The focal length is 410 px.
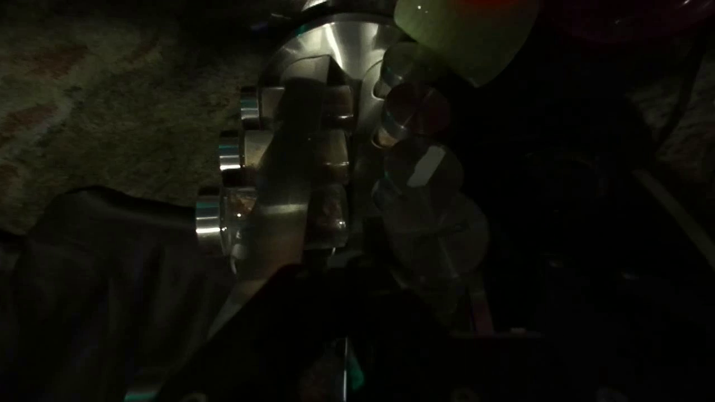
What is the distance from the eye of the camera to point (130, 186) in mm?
500

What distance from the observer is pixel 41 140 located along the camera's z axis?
449 millimetres

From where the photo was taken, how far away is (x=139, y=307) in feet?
1.834

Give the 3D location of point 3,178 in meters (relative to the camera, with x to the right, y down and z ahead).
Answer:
(-0.430, -0.029, 0.493)

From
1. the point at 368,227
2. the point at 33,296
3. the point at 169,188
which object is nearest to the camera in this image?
the point at 368,227

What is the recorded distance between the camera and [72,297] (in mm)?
600

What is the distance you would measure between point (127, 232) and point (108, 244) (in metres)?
0.042

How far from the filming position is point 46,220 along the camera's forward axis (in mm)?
514

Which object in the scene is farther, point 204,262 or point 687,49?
point 204,262

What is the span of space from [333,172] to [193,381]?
17.5cm

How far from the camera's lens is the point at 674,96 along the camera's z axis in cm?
40.0

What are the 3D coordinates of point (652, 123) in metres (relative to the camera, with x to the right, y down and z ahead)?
(0.300, -0.082, 0.422)

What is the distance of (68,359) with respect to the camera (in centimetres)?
55.7

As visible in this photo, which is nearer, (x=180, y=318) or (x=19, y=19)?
(x=19, y=19)

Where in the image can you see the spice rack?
[286, 209]

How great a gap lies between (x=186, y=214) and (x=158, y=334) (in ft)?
0.536

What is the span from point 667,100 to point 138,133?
1.780ft

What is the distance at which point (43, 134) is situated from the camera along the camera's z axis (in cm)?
44.3
